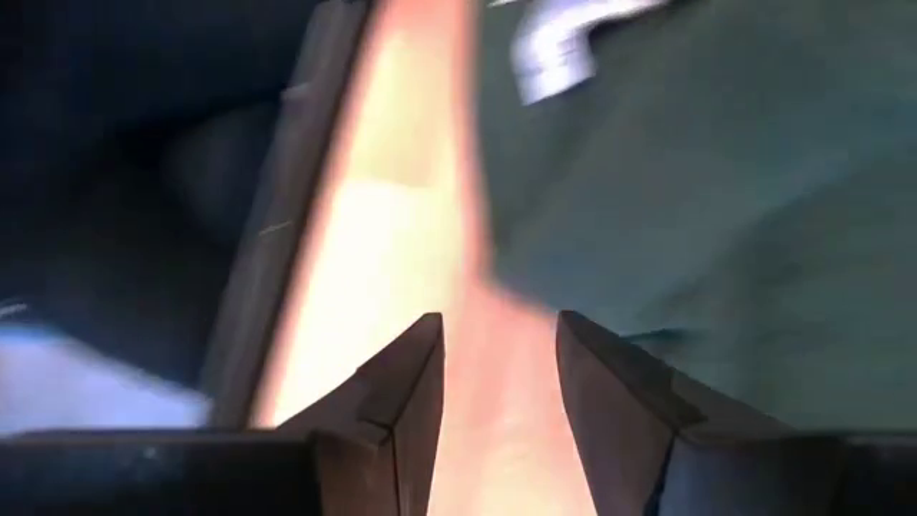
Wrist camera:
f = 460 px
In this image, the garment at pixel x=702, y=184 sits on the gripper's right.
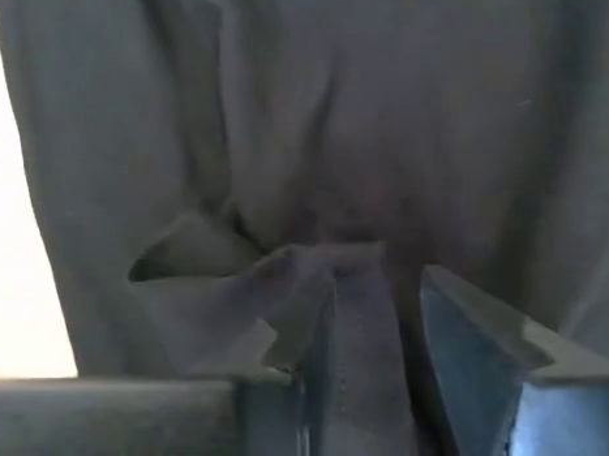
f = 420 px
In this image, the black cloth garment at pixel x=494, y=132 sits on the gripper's right.
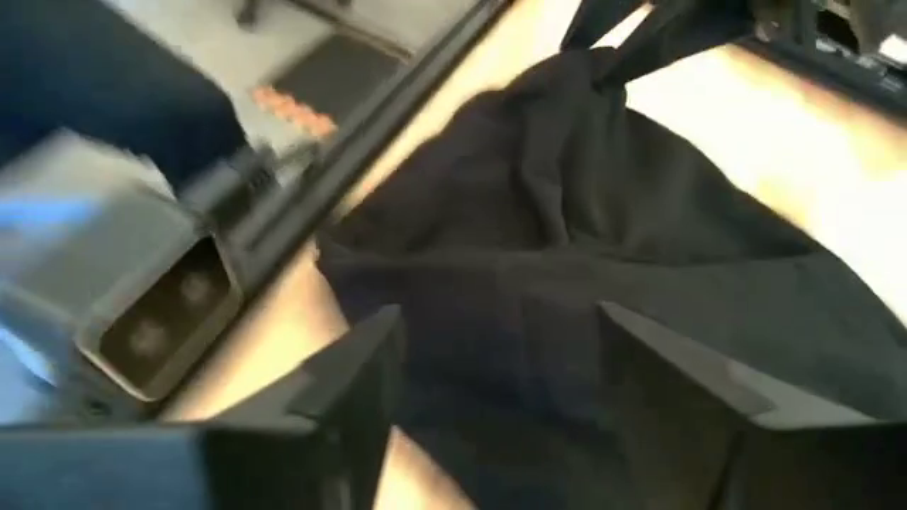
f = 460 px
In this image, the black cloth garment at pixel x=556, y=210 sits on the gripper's right.
